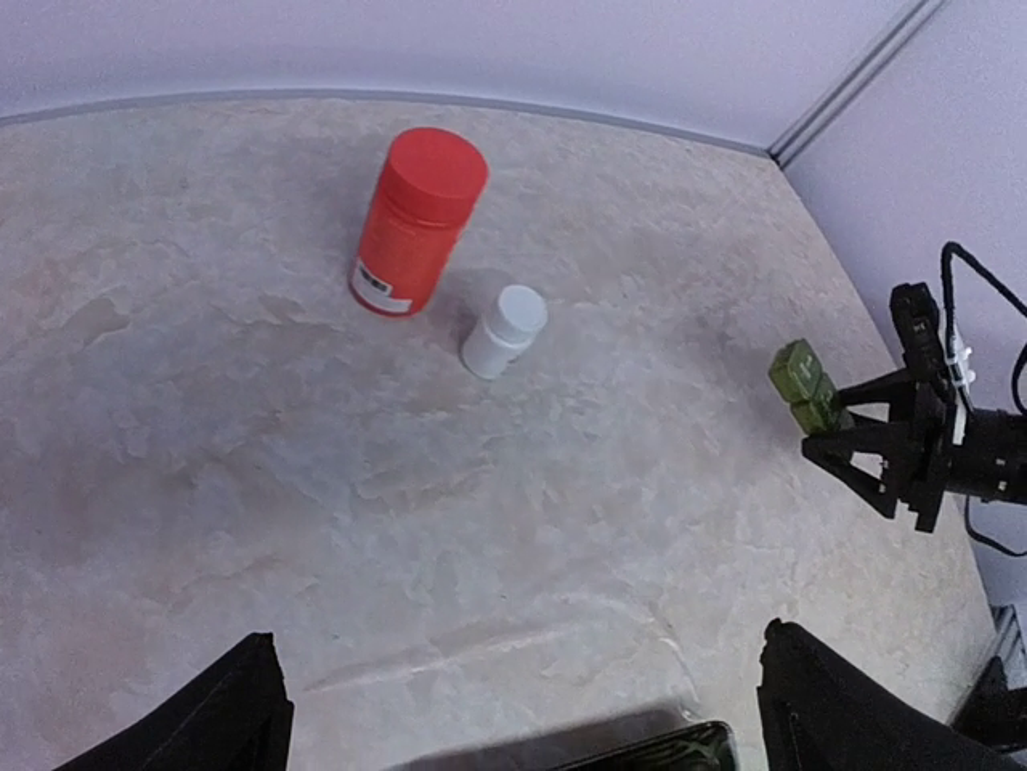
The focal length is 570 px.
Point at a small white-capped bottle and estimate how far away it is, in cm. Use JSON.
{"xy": [507, 328], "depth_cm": 30.2}
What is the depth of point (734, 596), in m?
0.345
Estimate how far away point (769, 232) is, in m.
0.589
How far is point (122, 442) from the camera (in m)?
0.238
